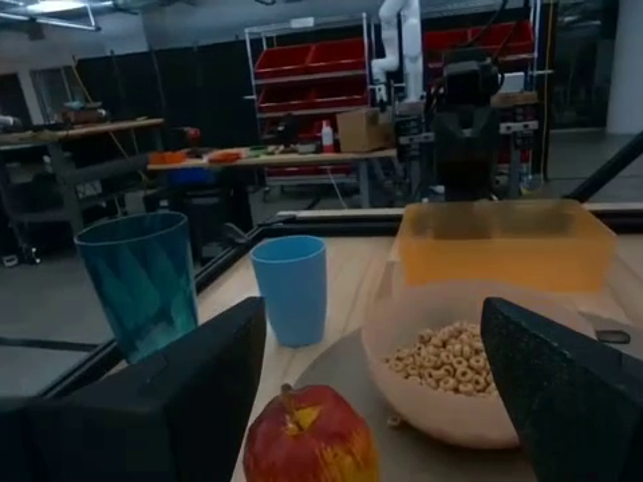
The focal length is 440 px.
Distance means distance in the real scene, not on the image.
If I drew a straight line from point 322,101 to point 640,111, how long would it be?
3.71m.
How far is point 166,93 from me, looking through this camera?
5.02m.
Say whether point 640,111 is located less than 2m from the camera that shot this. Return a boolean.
False
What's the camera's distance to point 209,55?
4.97m.
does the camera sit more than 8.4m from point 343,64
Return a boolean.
False
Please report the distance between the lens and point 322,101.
4.67m.
